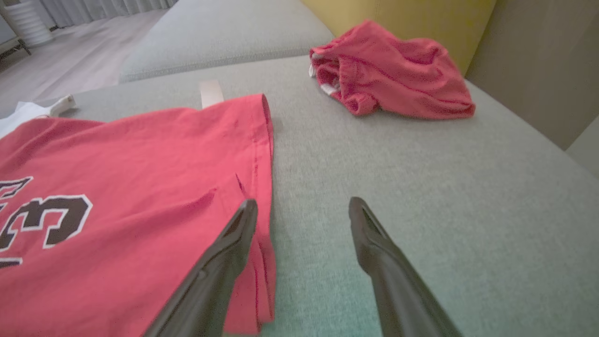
Q: Pixel (551, 253) and pixel (265, 51): how much farther off is the second one?
A: From the camera, pixel (265, 51) is more distant than pixel (551, 253) by 36.9 cm.
Q: Quick one: depth of pixel (551, 282)?
A: The depth at pixel (551, 282) is 13.5 cm.
Q: Find the depth of pixel (439, 16).
A: From where the picture was taken, pixel (439, 16) is about 46.4 cm away.
